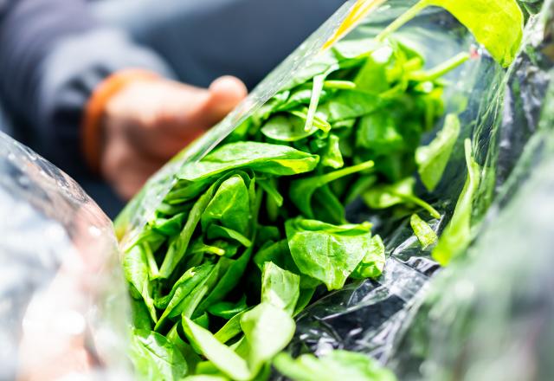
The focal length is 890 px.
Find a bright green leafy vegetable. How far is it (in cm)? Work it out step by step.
Position in the image: (460, 216)
Opposite edges: (445, 265), (470, 141)
Size in the image = √((470 - 445)² + (265 - 141)²) = 126 px
Real size ≈ 7.0 cm
Distance from the camera = focal length × real size / size in the image = 890 × 7.0 / 126 = 49.4 cm
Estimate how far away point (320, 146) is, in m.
0.559
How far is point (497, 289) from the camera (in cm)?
44.2
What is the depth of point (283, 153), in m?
0.539
